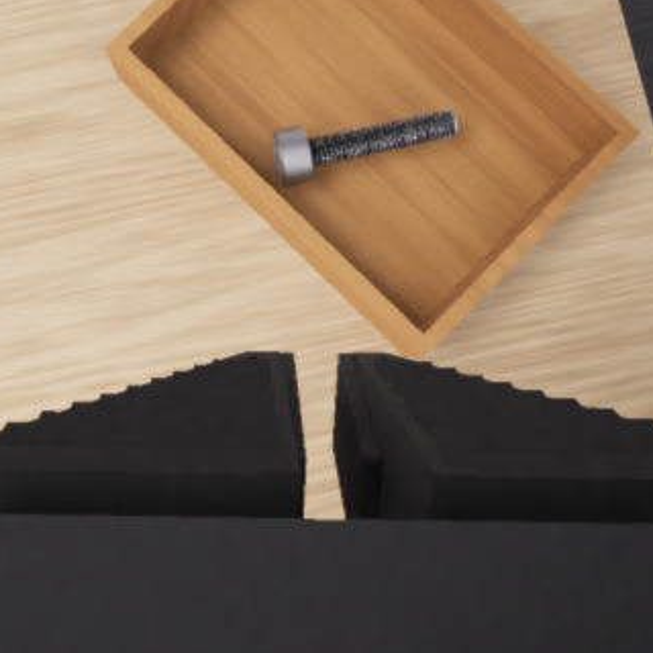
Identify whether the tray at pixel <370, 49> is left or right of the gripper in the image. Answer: right
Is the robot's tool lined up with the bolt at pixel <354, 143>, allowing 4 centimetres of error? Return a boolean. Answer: true
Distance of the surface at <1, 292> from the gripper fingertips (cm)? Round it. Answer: 16
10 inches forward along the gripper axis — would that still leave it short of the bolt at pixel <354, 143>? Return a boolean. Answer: false
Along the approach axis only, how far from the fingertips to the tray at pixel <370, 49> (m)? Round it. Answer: 0.16
